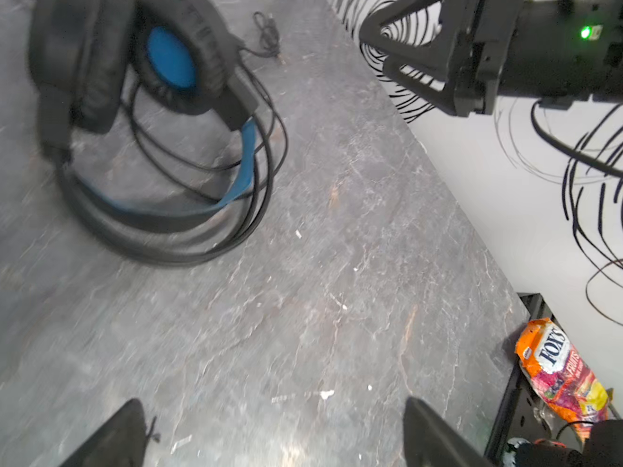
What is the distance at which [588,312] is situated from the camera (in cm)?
58.8

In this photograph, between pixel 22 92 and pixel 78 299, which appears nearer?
pixel 78 299

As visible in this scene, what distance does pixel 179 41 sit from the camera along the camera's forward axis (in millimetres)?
241

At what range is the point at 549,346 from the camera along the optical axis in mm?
503

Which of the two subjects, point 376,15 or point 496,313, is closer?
point 376,15

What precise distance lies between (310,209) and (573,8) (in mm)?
248

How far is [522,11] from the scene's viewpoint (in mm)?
221

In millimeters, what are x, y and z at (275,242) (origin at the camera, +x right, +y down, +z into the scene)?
(-40, 9, 326)

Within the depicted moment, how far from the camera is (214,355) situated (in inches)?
9.94

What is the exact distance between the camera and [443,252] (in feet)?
1.627

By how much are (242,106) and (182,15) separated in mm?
83

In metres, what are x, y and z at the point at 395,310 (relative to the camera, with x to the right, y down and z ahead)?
(0.097, 0.086, 0.393)

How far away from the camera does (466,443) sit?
2.91 inches

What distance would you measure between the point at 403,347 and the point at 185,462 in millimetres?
254

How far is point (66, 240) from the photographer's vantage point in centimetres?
21.6

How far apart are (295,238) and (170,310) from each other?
0.147m

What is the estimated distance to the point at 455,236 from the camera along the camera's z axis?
532 mm

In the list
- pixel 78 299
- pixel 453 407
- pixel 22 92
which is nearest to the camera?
pixel 78 299

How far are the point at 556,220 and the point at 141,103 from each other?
625mm

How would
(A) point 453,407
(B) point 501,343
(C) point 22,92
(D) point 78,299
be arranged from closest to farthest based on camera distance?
(D) point 78,299
(C) point 22,92
(A) point 453,407
(B) point 501,343

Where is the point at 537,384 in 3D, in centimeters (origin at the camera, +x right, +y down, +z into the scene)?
(30.8, 19.6, 48.0)

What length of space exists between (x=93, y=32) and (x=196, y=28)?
0.243 feet

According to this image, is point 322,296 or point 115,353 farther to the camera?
point 322,296
